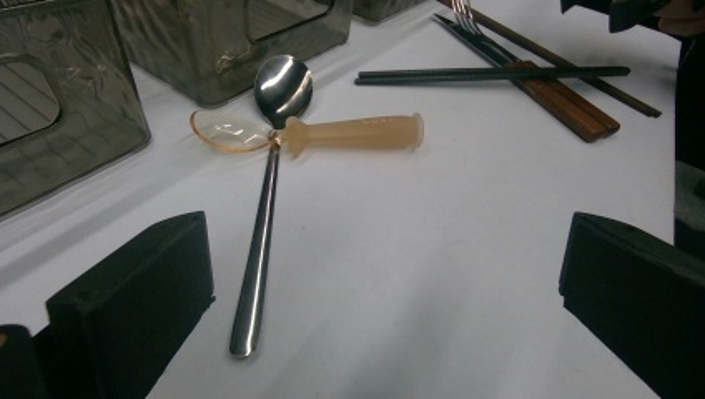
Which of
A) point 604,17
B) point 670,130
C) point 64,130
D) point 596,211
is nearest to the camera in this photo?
point 64,130

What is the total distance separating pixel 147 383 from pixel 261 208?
0.117m

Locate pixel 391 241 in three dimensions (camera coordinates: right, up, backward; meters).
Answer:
(0.019, -0.020, -0.175)

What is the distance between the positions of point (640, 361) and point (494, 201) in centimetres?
14.3

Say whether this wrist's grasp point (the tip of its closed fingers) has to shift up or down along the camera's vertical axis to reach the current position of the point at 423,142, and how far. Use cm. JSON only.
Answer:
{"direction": "up", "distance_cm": 4.5}

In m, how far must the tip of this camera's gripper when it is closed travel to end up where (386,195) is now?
0.083

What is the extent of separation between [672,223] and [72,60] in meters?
0.318

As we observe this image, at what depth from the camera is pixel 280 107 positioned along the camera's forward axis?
0.722ft

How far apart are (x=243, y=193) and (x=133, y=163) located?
0.195 ft

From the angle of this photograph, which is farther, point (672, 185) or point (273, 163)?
point (672, 185)

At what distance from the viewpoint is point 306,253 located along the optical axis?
164 millimetres

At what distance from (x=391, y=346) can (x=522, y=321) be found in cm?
6.1

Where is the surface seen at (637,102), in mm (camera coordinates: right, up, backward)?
(241, 83, -304)

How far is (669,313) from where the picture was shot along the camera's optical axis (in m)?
0.061

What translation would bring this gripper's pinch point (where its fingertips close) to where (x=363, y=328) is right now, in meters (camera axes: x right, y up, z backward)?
(-0.005, -0.044, -0.031)

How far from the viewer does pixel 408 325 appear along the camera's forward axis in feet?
0.488

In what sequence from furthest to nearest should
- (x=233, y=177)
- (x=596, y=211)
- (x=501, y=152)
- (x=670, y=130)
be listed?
(x=670, y=130) > (x=501, y=152) > (x=596, y=211) > (x=233, y=177)

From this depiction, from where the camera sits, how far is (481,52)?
327mm

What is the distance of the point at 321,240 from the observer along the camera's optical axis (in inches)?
6.71

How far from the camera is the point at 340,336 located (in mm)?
141

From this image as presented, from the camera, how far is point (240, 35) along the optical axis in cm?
20.6

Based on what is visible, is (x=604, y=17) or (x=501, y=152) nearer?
(x=501, y=152)

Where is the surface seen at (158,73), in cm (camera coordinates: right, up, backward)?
(-12.4, 8.1, -22.9)

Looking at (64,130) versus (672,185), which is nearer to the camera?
(64,130)

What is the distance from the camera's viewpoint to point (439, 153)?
226mm

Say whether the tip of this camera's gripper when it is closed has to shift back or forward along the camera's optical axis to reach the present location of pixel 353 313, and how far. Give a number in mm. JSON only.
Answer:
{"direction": "forward", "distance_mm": 35}

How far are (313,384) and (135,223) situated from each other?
4.16 inches
